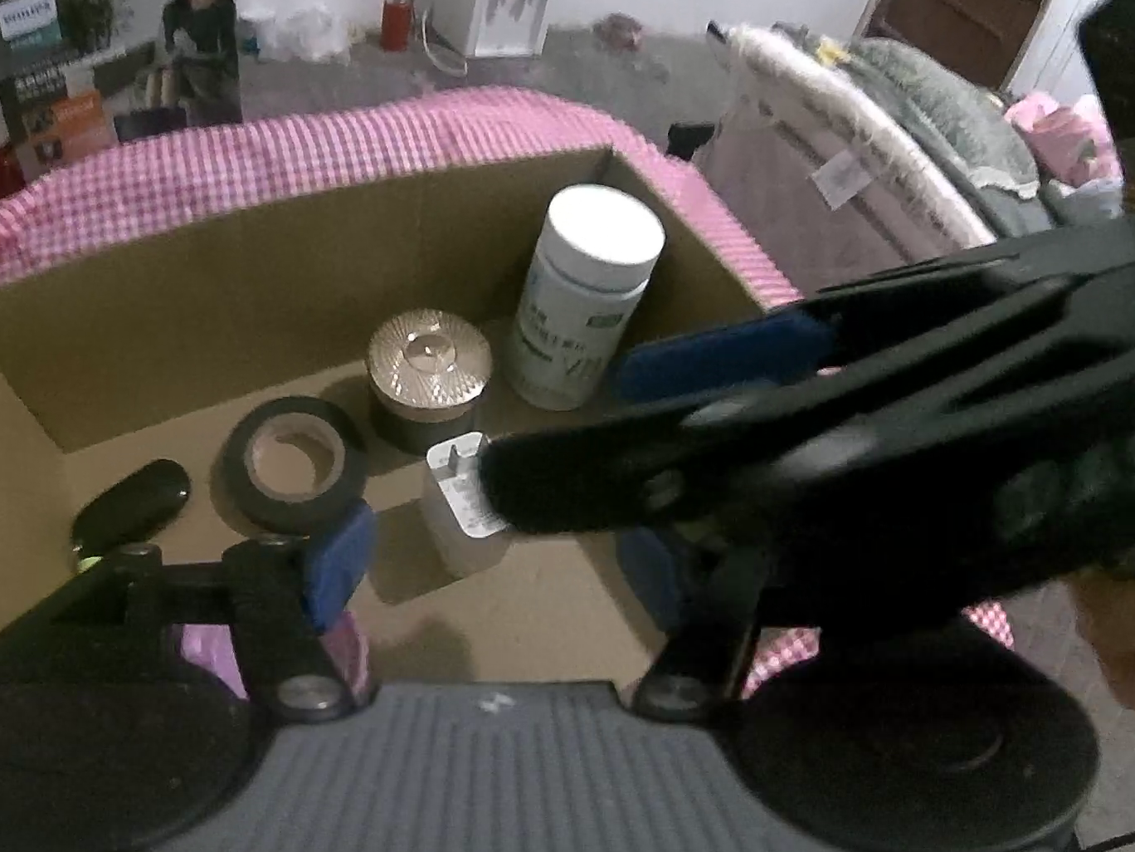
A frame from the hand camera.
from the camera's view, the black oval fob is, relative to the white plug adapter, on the left.
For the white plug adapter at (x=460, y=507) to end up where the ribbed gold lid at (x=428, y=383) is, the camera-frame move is 16 millimetres to the left, 48 millimetres up and 40 millimetres forward.
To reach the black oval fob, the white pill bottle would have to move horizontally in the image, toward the left.
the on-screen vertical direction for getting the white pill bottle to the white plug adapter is down
